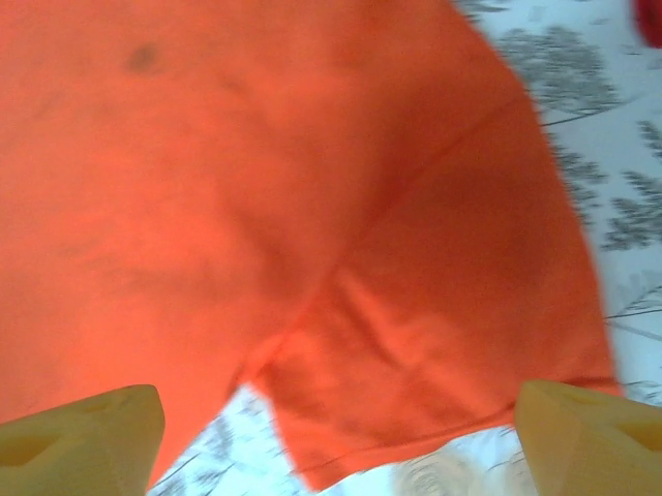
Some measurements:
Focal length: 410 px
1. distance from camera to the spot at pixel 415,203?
That's 18.3 centimetres.
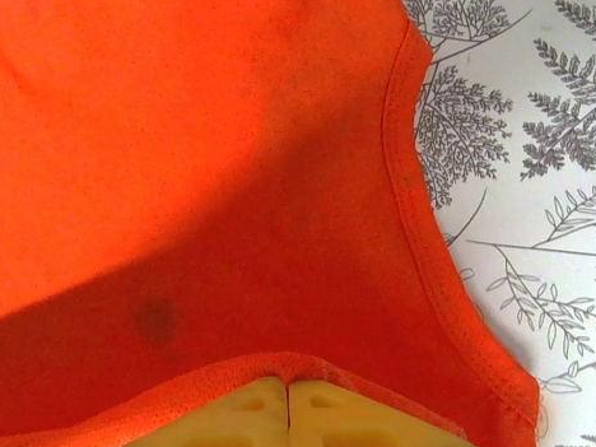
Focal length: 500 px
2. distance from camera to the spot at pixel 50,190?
That's 23.5 centimetres.
